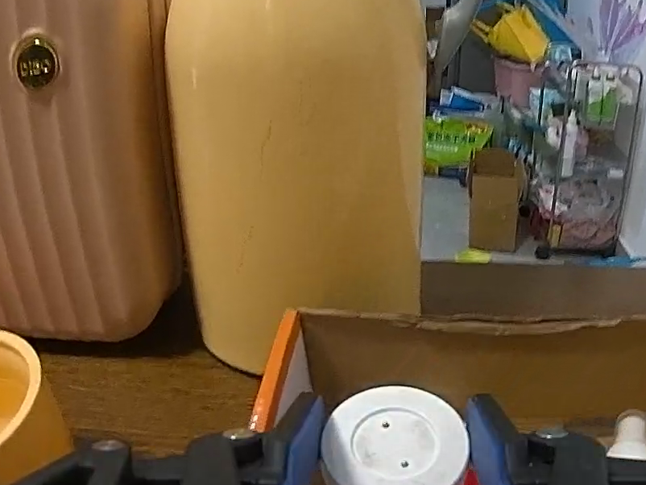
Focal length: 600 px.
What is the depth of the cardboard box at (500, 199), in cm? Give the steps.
Physical size ≈ 16.8 cm
Edges: (470, 199), (519, 200)
Size in the image = √((519 - 470)² + (200 - 199)²) = 49 px
Depth = focal length · physical size / size in the image = 600 · 16.8 / 49 = 205.7 cm
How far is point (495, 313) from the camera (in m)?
0.391
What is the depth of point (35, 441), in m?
0.190
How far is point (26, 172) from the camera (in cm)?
27.1
